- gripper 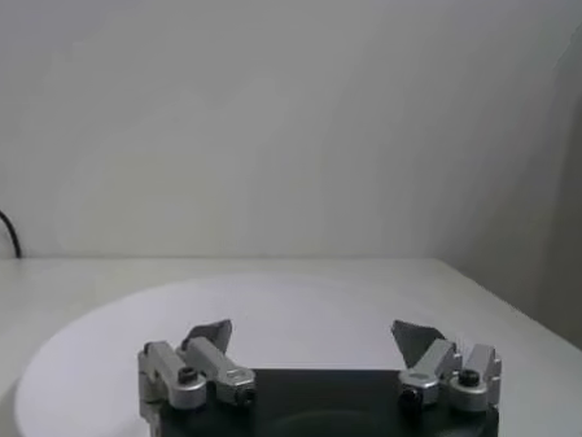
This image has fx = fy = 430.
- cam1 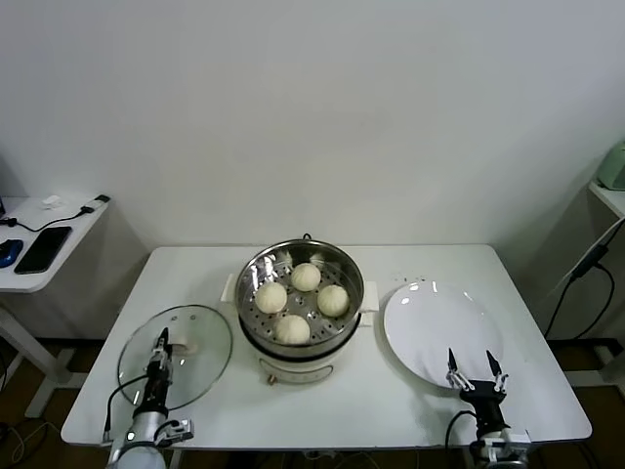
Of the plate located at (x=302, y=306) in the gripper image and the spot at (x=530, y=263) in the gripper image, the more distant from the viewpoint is the spot at (x=530, y=263) in the gripper image.
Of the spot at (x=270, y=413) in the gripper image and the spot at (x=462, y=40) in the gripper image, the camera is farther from the spot at (x=462, y=40) in the gripper image.
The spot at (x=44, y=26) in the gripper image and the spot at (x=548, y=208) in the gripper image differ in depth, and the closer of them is the spot at (x=44, y=26) in the gripper image.
